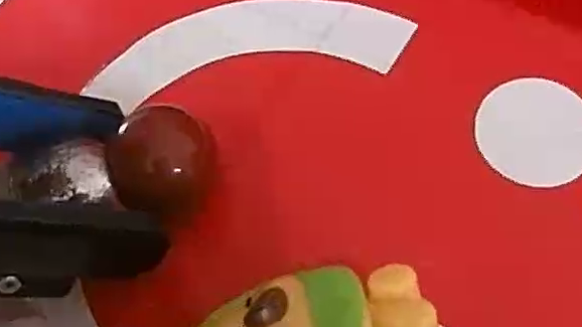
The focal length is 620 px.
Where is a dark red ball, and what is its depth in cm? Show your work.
Position in the image: (163, 152)
Opposite edges: (113, 137), (210, 186)
Size in pixels = √((210 − 113)² + (186 − 137)²) = 109 px
True size ≈ 2.5 cm
Distance from the camera = focal length × true size / size in pixels = 620 × 2.5 / 109 = 14.2 cm
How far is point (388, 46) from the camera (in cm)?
16.7
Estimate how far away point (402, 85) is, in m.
0.161
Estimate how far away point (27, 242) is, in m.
0.111
